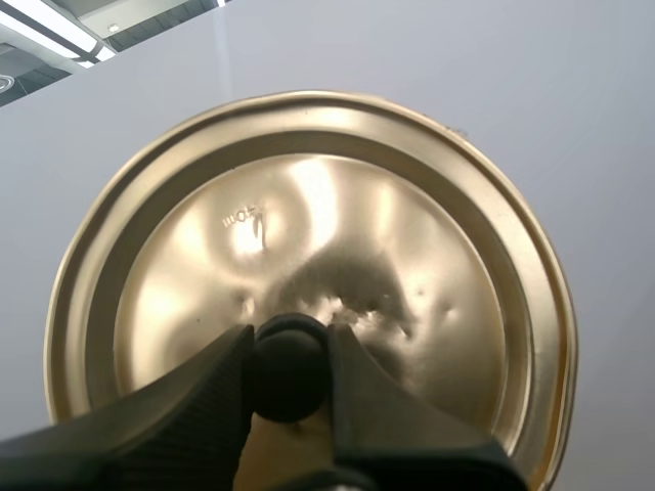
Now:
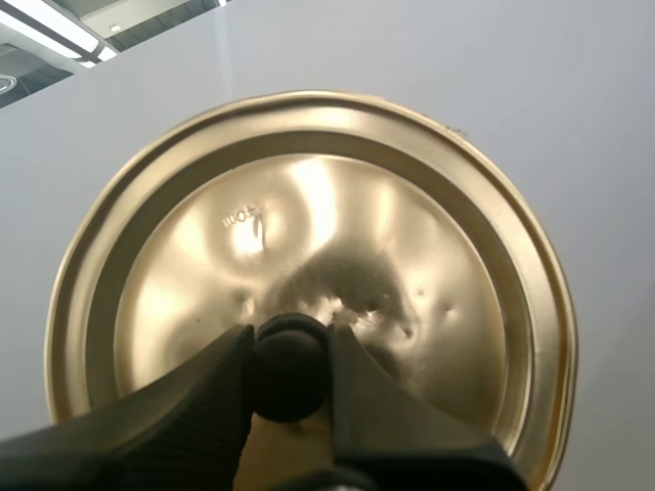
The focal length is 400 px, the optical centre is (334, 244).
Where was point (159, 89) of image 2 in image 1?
[157, 89]
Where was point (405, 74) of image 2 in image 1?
[404, 74]
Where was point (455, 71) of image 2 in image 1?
[454, 71]
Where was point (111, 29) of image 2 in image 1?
[109, 29]
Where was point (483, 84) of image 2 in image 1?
[482, 85]
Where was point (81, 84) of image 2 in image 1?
[79, 84]
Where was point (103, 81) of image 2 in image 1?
[101, 81]
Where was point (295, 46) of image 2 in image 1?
[293, 47]
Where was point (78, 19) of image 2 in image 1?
[76, 19]
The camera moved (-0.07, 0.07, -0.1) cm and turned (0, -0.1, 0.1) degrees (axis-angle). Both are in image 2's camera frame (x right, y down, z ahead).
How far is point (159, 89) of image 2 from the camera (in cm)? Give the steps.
Match in image 1: (157, 89)
Lens distortion: small
Without the rotation = (157, 89) rotated by (0, 0.1, -0.1) degrees = (158, 89)
Parallax in x = 158 - 159 = -1 px, too small to triangulate
Estimated depth: about 44.0 cm
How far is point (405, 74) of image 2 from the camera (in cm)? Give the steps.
Match in image 1: (404, 74)
Lens distortion: small
Without the rotation = (404, 74) rotated by (0, 0.1, -0.1) degrees = (404, 74)
Parallax in x = 404 - 405 = -1 px, too small to triangulate
Estimated depth: about 41.9 cm
